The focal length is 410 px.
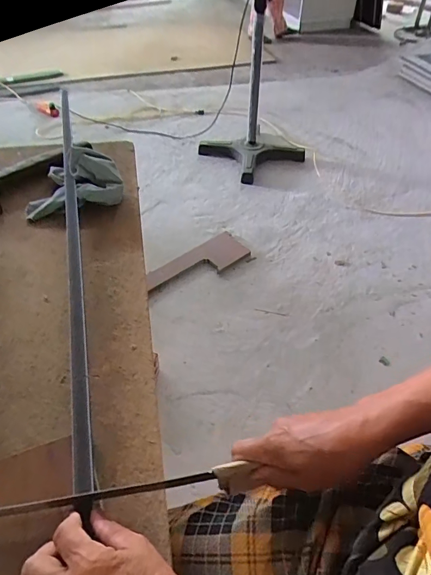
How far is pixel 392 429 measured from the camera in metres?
0.338

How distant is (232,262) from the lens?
1380 mm

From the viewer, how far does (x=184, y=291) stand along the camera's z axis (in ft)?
4.249

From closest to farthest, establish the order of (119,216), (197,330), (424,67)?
(119,216) → (197,330) → (424,67)

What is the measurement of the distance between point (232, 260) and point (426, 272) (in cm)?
64.7

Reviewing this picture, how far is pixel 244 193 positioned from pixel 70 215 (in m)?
1.109

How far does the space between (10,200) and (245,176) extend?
1.116m

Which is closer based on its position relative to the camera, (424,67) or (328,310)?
(328,310)

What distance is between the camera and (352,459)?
34.0 cm

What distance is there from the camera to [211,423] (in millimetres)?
1011

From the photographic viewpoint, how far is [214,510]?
0.416 m

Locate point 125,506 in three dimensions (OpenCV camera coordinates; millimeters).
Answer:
(-84, 203, 380)

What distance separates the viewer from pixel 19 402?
445 mm

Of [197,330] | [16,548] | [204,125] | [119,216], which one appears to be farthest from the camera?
[204,125]

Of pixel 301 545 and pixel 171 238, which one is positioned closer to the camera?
pixel 301 545

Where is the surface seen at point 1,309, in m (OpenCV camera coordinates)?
(-0.274, 0.028, 0.525)

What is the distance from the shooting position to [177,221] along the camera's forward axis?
148.0 centimetres

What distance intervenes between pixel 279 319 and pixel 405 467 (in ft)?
2.887

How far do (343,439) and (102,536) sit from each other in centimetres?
21.2

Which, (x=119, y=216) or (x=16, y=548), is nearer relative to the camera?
(x=16, y=548)

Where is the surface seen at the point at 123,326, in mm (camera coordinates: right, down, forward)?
(-118, 50, 524)

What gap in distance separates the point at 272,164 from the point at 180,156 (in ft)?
1.265
